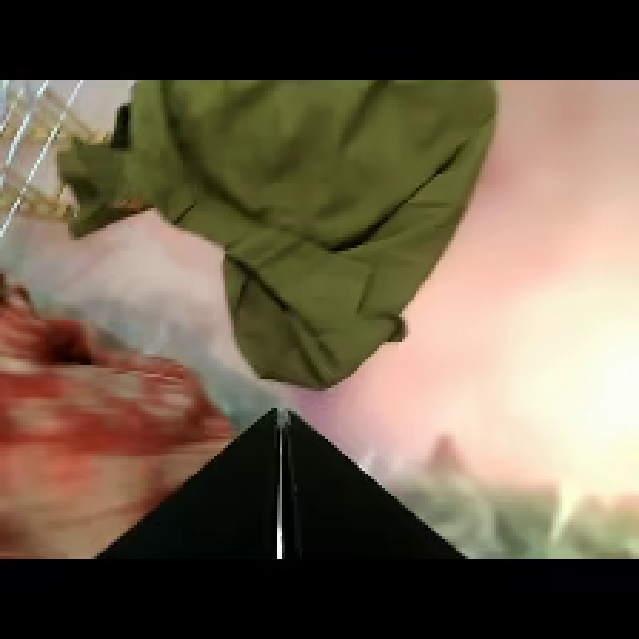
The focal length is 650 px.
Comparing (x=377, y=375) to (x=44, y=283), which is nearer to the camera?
(x=377, y=375)

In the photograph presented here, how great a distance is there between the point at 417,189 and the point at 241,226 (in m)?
0.18

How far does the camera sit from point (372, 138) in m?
0.59

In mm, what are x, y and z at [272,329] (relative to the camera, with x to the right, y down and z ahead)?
(-4, -21, 596)

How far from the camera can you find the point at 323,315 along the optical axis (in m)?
0.57

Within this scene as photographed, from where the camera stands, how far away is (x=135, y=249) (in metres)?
0.75

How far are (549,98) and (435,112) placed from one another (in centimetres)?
9.8

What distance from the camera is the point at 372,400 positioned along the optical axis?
1.757ft

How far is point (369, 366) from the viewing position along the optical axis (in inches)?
21.60

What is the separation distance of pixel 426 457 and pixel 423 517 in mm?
45

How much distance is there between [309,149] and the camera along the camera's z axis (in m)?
0.62

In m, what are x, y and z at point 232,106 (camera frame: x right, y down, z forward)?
(-0.045, -0.252, 0.669)

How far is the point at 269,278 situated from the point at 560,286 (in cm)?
25.2

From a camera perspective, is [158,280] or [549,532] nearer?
[549,532]

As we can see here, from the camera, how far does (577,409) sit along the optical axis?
1.523 feet

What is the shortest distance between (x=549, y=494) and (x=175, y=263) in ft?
1.44

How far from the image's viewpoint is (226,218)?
2.239 feet

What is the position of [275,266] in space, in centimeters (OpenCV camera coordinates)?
(-0.1, -8.2, 61.8)

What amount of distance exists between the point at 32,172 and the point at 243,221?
39.6cm

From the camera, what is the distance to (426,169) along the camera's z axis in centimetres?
58.5
